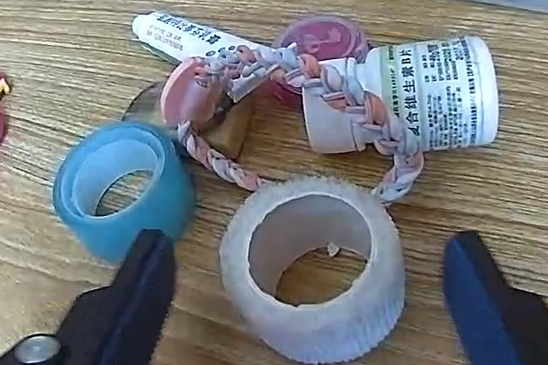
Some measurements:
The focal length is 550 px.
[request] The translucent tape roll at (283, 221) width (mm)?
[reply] ~37 millimetres
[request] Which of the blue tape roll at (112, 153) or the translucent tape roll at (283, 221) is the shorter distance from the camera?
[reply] the translucent tape roll
